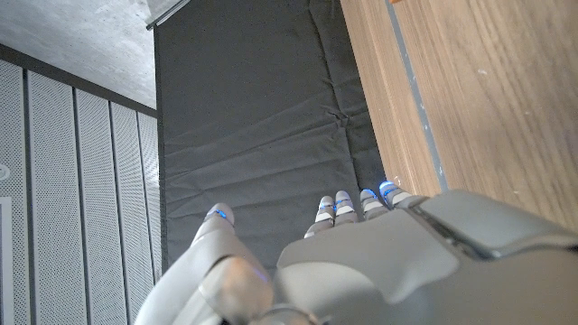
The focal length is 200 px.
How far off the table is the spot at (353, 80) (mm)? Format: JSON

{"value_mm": 0}

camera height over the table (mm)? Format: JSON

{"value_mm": 118}

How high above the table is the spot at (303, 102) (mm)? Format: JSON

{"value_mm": 159}

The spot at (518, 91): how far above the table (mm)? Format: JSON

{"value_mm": 0}

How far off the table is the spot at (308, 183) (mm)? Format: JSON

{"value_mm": 198}

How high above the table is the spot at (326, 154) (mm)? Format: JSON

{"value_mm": 124}

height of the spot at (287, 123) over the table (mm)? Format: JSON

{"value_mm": 226}

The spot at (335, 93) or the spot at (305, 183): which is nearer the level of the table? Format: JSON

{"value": "spot at (335, 93)"}

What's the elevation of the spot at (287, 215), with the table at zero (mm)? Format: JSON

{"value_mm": 284}

